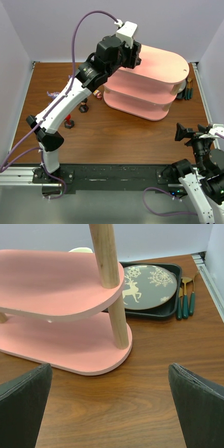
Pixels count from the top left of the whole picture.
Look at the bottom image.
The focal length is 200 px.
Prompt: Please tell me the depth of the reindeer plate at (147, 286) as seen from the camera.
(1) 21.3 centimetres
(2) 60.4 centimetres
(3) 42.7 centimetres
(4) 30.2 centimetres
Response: 2

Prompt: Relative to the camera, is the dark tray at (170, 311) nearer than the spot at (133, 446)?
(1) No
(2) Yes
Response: 1

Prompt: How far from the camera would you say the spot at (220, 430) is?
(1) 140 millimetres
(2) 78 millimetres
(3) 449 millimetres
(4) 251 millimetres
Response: 2

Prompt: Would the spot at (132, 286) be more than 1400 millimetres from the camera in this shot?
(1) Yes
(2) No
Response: 2

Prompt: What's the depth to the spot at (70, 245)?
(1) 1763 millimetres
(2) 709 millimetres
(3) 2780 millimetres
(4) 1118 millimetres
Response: 2

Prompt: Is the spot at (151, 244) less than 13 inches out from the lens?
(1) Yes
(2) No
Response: 2

